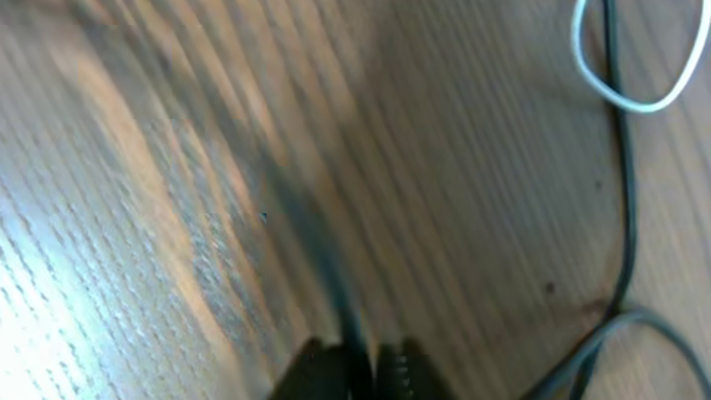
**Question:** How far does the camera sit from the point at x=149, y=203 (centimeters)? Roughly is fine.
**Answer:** approx. 14 centimeters

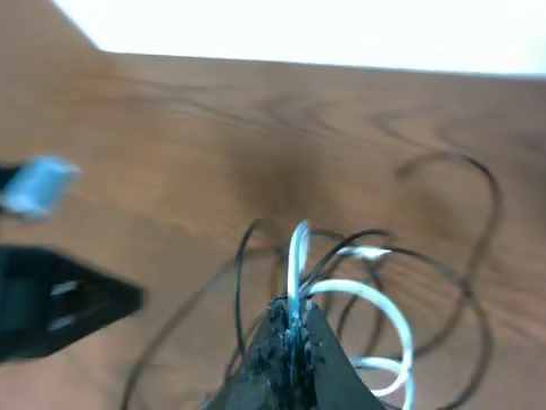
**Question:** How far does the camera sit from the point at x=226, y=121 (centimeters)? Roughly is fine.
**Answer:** approx. 66 centimeters

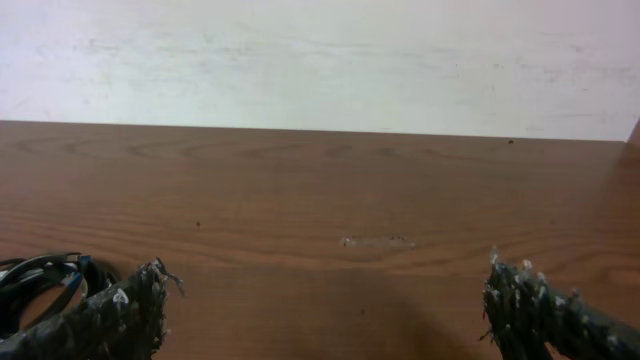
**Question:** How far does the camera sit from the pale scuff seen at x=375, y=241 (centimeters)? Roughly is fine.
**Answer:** approx. 36 centimeters

